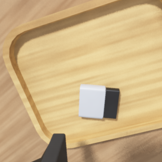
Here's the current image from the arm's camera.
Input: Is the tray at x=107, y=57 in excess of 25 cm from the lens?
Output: no
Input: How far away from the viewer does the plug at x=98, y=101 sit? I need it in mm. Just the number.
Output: 136
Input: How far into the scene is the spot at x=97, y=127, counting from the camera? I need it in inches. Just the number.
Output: 6.0
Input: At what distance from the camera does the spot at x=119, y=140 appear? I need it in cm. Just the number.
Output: 15.8
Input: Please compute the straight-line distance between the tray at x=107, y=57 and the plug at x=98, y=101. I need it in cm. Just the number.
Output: 3.5
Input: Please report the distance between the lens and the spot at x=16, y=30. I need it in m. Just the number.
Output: 0.129
